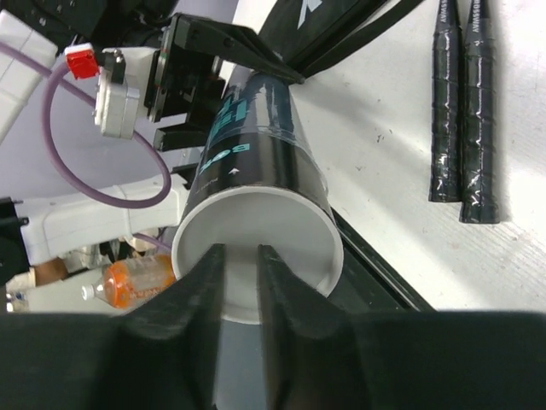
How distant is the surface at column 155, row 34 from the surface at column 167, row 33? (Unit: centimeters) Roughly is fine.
around 6 cm

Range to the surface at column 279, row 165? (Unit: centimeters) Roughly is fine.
around 16 cm

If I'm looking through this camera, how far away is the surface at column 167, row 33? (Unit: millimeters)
around 292 mm

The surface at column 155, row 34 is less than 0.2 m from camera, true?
no

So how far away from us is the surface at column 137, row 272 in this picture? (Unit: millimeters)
around 775 mm

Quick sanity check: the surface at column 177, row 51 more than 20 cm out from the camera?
yes

